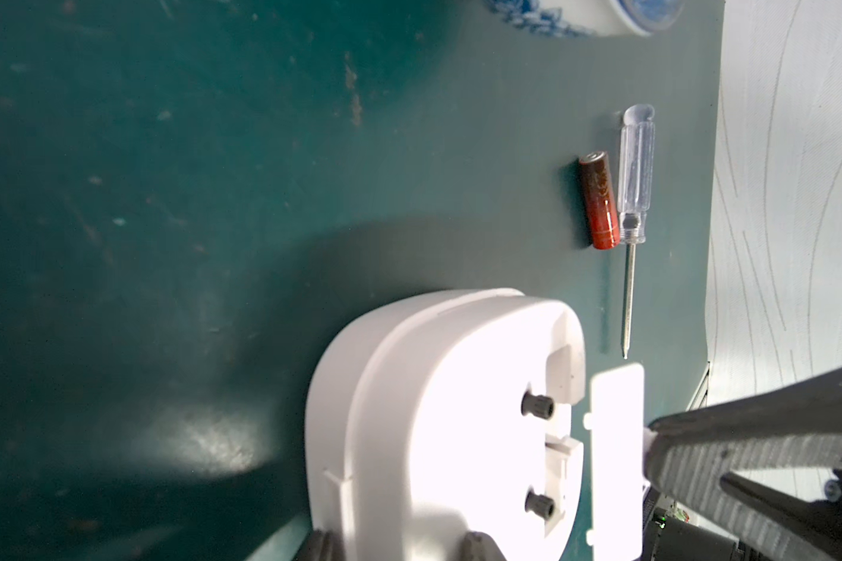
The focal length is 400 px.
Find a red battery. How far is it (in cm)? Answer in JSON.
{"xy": [594, 173], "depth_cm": 19.6}
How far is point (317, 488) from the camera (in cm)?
9.6
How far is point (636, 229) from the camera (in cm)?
24.3
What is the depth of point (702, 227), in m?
0.431
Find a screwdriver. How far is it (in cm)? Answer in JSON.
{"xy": [638, 131], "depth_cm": 23.6}
